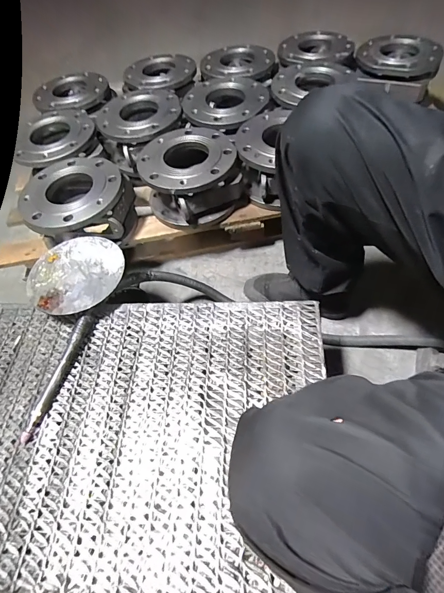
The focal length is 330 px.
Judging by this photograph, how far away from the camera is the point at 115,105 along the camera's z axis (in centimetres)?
85.2

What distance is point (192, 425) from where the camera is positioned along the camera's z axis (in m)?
0.454

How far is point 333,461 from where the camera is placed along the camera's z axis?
8.96 inches

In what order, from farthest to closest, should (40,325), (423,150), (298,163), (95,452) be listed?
(40,325)
(95,452)
(298,163)
(423,150)

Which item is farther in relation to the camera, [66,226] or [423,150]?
[66,226]

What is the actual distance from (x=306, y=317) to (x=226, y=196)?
0.346 meters

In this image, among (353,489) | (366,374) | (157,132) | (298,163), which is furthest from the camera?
(157,132)

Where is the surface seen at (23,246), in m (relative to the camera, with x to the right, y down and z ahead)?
(-0.455, -0.115, 0.756)

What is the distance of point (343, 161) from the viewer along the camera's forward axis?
37.5 centimetres

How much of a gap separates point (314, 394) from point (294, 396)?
0.017 metres

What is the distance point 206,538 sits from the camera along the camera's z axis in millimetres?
385

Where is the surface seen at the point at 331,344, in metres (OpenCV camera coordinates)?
(0.235, 0.103, 0.705)

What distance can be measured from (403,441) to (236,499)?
12.9 centimetres

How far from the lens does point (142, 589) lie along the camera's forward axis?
0.363 m

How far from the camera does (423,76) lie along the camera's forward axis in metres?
0.865

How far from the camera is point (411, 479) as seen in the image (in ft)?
0.730

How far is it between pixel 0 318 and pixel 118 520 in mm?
394

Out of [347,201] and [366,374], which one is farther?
[366,374]

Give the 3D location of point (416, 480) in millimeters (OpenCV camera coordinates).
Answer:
(132, 124, 222)

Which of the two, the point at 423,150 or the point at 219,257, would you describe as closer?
the point at 423,150

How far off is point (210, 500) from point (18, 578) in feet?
0.765

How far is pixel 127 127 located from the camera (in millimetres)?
786

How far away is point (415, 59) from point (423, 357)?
76.9 cm
